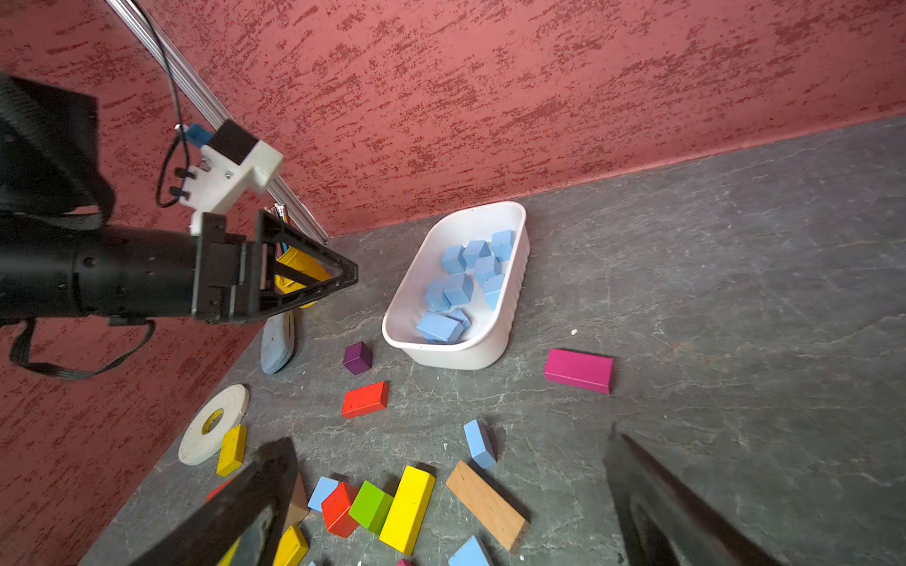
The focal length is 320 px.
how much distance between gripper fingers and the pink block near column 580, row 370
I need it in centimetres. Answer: 25.4 centimetres.
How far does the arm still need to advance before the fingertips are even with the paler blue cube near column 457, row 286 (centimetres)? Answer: 33.5 centimetres.
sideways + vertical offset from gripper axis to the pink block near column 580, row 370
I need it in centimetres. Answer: Right: 12.9 centimetres and down: 12.7 centimetres.
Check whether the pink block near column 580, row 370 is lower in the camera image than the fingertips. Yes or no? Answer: No.
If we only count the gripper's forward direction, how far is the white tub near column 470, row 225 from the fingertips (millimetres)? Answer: 440 millimetres.
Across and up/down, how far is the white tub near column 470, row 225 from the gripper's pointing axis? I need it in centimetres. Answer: Right: 3.4 centimetres and down: 7.3 centimetres.
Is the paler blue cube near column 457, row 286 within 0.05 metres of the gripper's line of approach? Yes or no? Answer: No.
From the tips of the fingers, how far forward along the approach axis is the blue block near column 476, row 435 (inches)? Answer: 5.7 inches.
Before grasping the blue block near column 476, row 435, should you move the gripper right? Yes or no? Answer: Yes.
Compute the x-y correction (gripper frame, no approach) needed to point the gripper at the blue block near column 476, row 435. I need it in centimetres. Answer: Right: 2.6 centimetres and down: 17.0 centimetres.
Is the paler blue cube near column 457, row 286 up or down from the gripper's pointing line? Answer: Down.
